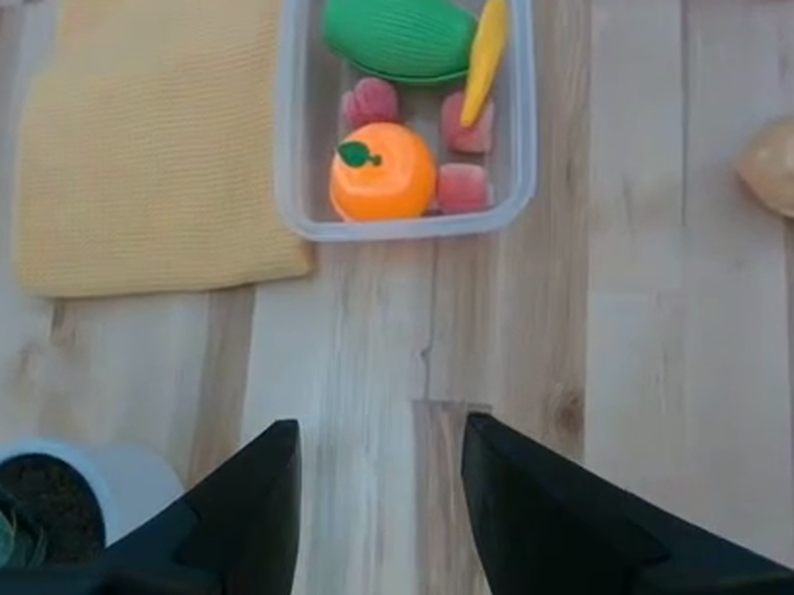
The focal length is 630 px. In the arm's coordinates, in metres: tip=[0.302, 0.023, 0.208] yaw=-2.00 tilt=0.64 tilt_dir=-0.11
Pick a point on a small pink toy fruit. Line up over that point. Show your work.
Small pink toy fruit: at (462, 193)
Going straight down, the gripper lands at: (442, 481)
Gap right in the picture ≈ 0.019 m
Gap up in the picture ≈ 0.139 m
Picture right, in the arm's axes = (cos(yaw), sin(yaw)) = (cos(-2.00), sin(-2.00)) = (-0.416, -0.909)
Picture up, in the arm's axes = (-sin(yaw), cos(yaw)) = (0.909, -0.416)
Move = gap right * picture right + gap up * picture up = 0.019 * (-0.416, -0.909) + 0.139 * (0.909, -0.416) = (0.118, -0.075) m
New position = tip + move = (0.302, 0.023) + (0.118, -0.075) = (0.420, -0.052) m
Length of the move = sqrt(0.118^2 + (-0.075)^2) = 0.140 m
Already lined up (within 0.02 m)? 0.140 >= 0.02, so no
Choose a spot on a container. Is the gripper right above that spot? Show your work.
Container: at (316, 76)
Going straight down, the gripper lands at: (442, 481)
Gap right in the picture ≈ -0.054 m
Gap up in the picture ≈ 0.214 m
Picture right, in the arm's axes = (cos(yaw), sin(yaw)) = (cos(-2.00), sin(-2.00)) = (-0.416, -0.909)
Picture up, in the arm's axes = (-sin(yaw), cos(yaw)) = (0.909, -0.416)
Move = gap right * picture right + gap up * picture up = -0.054 * (-0.416, -0.909) + 0.214 * (0.909, -0.416) = (0.217, -0.040) m
New position = tip + move = (0.302, 0.023) + (0.217, -0.040) = (0.519, -0.017) m
Length of the move = sqrt(0.217^2 + (-0.040)^2) = 0.221 m
Lined up (within 0.02 m)? 0.221 >= 0.02, so no
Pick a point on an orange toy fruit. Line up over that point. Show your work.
Orange toy fruit: at (384, 174)
Going straight down, the gripper lands at: (442, 481)
Gap right in the picture ≈ -0.017 m
Gap up in the picture ≈ 0.142 m
Picture right, in the arm's axes = (cos(yaw), sin(yaw)) = (cos(-2.00), sin(-2.00)) = (-0.416, -0.909)
Picture up, in the arm's axes = (-sin(yaw), cos(yaw)) = (0.909, -0.416)
Move = gap right * picture right + gap up * picture up = -0.017 * (-0.416, -0.909) + 0.142 * (0.909, -0.416) = (0.136, -0.044) m
New position = tip + move = (0.302, 0.023) + (0.136, -0.044) = (0.438, -0.021) m
Length of the move = sqrt(0.136^2 + (-0.044)^2) = 0.143 m
Already lined up (within 0.02 m)? 0.143 >= 0.02, so no
